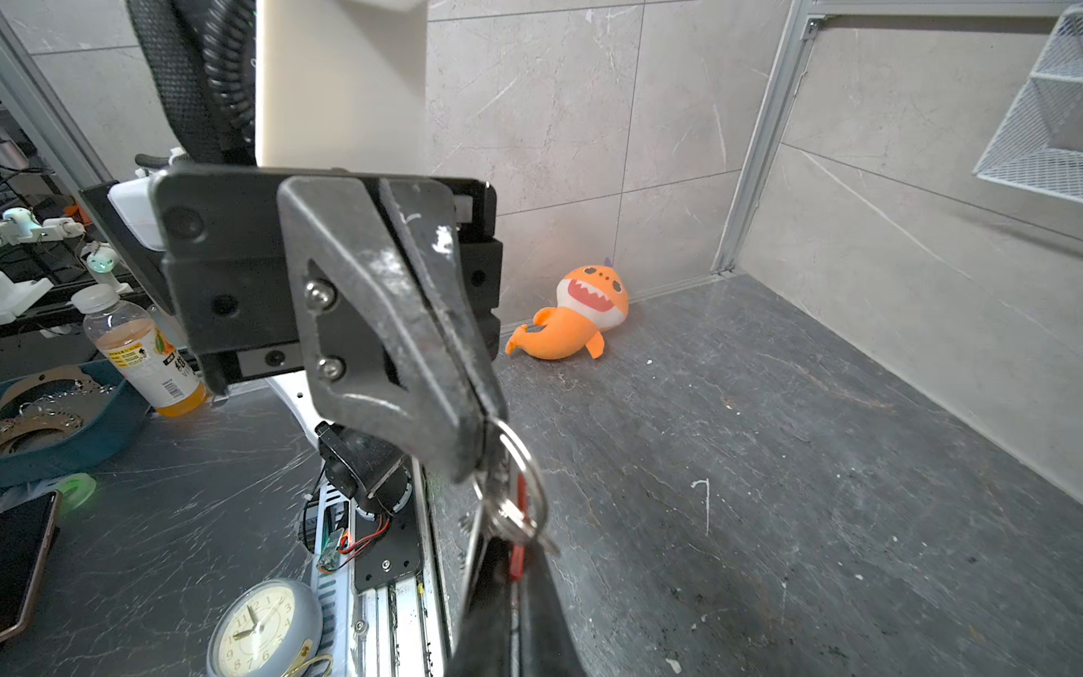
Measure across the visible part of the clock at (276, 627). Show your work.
Physical span: about 9.0 cm
Edge pixels: (216, 627), (321, 627)
Apparent span = 321 - 216 = 105 px
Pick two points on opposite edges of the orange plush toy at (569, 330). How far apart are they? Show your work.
Physical span: about 18.4 cm
Edge pixels: (542, 359), (619, 277)
Apparent span = sqrt((619 - 542)^2 + (359 - 277)^2) = 112 px
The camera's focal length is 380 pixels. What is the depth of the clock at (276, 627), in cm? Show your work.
Depth = focal length * physical span / apparent span = 380 * 9.0 / 105 = 32.6 cm
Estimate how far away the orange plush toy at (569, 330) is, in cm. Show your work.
Depth = focal length * physical span / apparent span = 380 * 18.4 / 112 = 62.4 cm
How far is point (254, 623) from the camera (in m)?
0.343
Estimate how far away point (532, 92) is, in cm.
56.5
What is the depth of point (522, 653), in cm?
6.2
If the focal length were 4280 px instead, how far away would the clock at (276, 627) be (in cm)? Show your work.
Depth = focal length * physical span / apparent span = 4280 * 9.0 / 105 = 366.9 cm
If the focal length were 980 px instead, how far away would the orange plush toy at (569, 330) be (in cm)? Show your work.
Depth = focal length * physical span / apparent span = 980 * 18.4 / 112 = 161.0 cm
